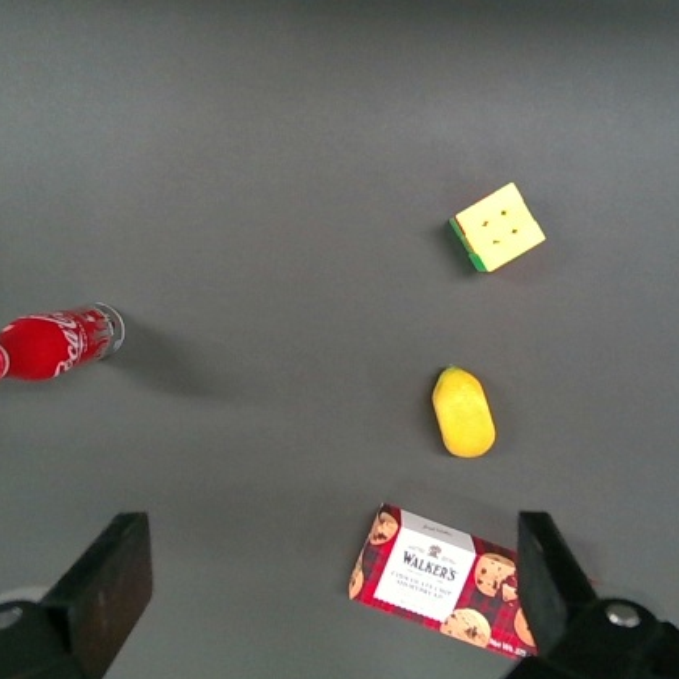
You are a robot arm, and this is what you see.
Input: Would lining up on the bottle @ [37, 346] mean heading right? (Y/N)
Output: N.
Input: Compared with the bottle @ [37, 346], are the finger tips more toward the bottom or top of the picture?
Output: Bottom.
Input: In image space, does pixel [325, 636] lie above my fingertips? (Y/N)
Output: N.
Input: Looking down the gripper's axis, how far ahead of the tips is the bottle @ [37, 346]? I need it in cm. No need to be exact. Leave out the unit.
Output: 31
